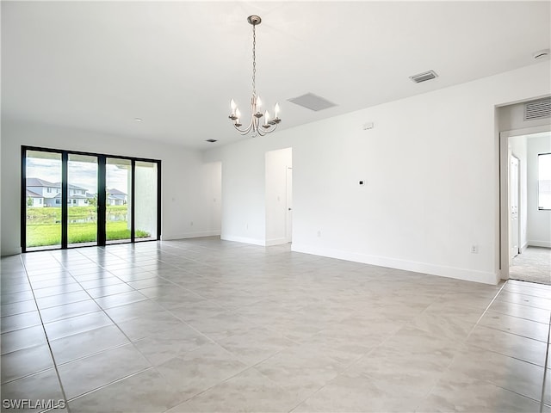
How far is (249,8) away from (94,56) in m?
2.13

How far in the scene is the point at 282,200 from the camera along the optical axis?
7.67m

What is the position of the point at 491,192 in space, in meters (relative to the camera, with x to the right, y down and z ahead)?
(3.02, -0.20, 3.82)

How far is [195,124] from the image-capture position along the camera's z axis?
6.24 metres

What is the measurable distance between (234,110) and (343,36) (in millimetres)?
1412

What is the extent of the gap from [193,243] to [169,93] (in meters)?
4.43

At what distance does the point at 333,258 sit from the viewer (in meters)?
5.60

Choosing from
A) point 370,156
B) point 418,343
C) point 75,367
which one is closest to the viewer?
point 75,367

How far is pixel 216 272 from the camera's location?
4488 millimetres

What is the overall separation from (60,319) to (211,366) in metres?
1.82

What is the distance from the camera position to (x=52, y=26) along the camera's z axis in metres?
2.71

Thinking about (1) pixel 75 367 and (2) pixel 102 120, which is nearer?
(1) pixel 75 367

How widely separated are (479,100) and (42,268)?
7.51 metres

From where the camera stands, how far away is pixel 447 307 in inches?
117

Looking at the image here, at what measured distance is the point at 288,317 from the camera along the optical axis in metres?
2.72

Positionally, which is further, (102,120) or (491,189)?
(102,120)

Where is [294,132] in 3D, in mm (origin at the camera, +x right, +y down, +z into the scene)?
(457, -1756, 6426)

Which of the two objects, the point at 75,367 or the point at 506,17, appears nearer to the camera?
the point at 75,367

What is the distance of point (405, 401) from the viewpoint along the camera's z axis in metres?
1.57

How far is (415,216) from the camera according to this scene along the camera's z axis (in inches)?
179

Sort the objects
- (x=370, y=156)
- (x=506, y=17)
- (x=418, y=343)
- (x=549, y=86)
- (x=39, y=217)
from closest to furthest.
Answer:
(x=418, y=343) → (x=506, y=17) → (x=549, y=86) → (x=370, y=156) → (x=39, y=217)

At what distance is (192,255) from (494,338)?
5.17 metres

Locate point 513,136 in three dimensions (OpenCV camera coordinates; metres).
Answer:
(3.47, -1.02, 3.97)
